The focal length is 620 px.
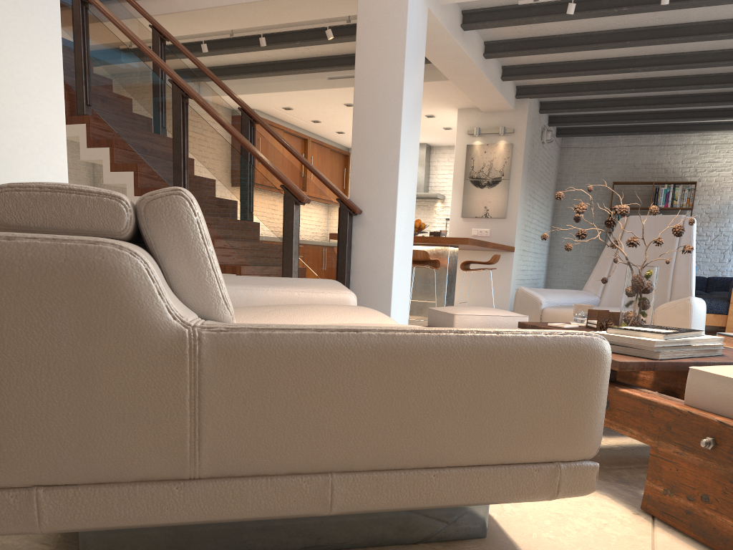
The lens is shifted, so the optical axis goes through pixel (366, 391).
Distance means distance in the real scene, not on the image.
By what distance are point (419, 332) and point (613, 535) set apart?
2.72ft

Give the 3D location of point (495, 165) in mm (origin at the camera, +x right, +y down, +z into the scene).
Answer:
(1826, -3196, 8818)

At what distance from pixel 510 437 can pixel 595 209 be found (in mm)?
11551

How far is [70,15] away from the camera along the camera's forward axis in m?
5.08

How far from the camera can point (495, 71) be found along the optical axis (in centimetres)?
745

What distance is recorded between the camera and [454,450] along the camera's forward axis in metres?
1.12

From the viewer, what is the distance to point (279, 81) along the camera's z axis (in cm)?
850

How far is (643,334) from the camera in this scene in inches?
74.8

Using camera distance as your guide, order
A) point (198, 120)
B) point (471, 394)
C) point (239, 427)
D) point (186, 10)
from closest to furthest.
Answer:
point (239, 427) < point (471, 394) < point (198, 120) < point (186, 10)

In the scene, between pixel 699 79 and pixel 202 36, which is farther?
pixel 699 79

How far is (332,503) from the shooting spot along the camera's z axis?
108cm

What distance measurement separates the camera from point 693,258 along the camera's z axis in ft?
12.2

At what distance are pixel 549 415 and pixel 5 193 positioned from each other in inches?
40.8

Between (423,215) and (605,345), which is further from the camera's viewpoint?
(423,215)

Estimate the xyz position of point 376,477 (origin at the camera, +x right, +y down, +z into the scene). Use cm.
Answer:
(2, 15, 109)

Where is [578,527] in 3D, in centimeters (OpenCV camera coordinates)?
(54, 34, 157)

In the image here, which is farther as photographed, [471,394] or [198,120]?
[198,120]

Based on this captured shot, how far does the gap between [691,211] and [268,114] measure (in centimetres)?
720

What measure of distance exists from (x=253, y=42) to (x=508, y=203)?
3.97 m

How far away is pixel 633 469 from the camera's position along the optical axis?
81.1 inches

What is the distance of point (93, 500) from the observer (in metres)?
0.97

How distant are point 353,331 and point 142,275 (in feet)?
1.11

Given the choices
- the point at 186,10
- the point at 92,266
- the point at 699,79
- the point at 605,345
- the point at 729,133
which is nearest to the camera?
the point at 92,266
